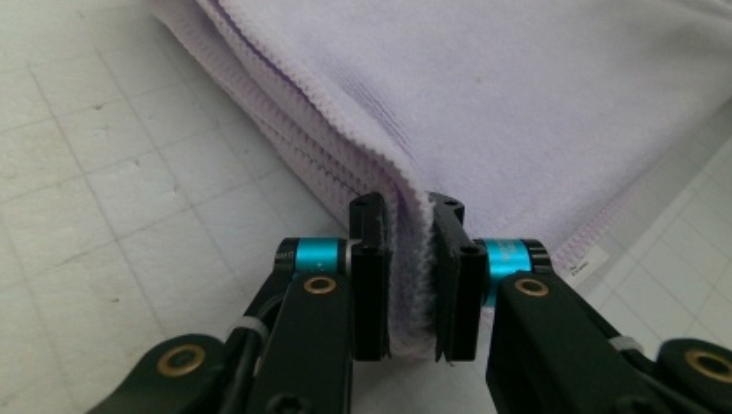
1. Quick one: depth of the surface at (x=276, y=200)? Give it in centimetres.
11.6 cm
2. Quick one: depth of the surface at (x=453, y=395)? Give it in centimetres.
9.8 cm
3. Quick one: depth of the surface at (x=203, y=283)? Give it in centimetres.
9.8 cm
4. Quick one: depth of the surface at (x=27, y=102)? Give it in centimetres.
11.4 cm
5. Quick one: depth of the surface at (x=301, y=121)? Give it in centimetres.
10.2 cm
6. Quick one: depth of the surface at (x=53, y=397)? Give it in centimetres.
7.9 cm
